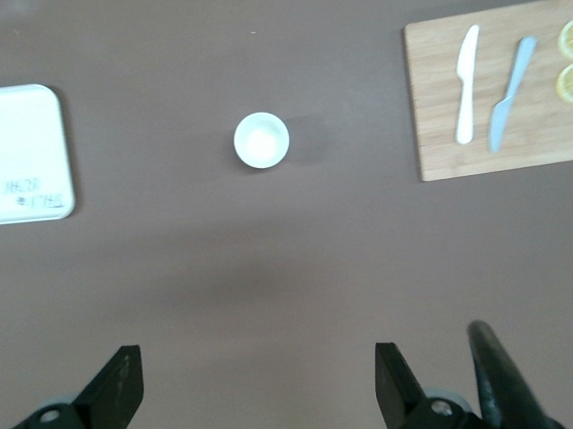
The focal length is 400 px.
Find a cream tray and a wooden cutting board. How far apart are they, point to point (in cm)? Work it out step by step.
Cream tray: pixel (5, 132), depth ≈ 65.1 cm
Wooden cutting board: pixel (437, 100), depth ≈ 60.0 cm
Offset in the image plane ≈ 69.5 cm
Depth offset = 65.1 - 60.0 = 5.1 cm
Straight-line distance = √(offset in the image plane² + depth offset²) = √(69.5² + 5.1²) = 69.7 cm
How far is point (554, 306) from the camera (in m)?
0.643
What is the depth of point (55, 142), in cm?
64.7
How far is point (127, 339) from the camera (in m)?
0.688
